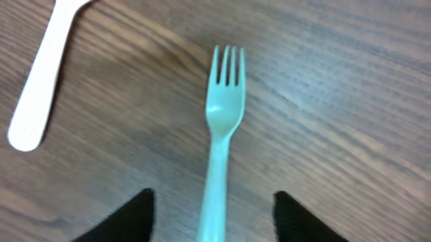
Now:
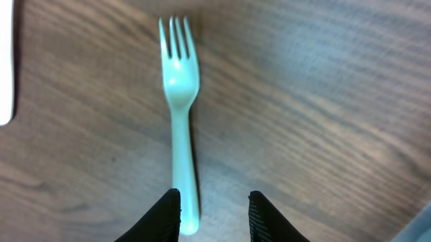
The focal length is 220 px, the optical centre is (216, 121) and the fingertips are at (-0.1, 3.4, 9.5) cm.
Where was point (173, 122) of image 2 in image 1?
[212, 146]
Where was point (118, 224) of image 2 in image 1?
out of view
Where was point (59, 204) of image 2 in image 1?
out of view
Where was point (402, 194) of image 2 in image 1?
out of view
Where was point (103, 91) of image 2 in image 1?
[145, 121]
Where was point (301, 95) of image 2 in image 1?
[346, 132]
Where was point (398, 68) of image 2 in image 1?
out of view
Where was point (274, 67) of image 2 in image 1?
[321, 104]
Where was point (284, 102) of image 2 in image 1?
[330, 138]
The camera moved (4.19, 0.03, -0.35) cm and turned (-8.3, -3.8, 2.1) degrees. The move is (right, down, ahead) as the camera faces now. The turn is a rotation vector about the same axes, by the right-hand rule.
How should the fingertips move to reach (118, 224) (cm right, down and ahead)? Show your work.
In image 1: out of view, so can't triangulate
Depth by eye ≈ 18.9 cm
Right of the camera ≈ -8.6 cm
Down from the camera ≈ 8.9 cm
From the fingertips = (right, down, depth) - fingertips = (-8.6, 8.9, 18.9) - (-0.1, 3.4, 9.5) = (-8.5, 5.5, 9.4) cm
Between the fingers? no
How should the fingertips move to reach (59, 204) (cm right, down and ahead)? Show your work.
In image 1: out of view, so can't triangulate
Depth by eye ≈ 18.9 cm
Right of the camera ≈ -13.7 cm
Down from the camera ≈ 7.3 cm
From the fingertips = (right, down, depth) - fingertips = (-13.7, 7.3, 18.9) - (-0.1, 3.4, 9.5) = (-13.6, 3.9, 9.4) cm
Between the fingers? no
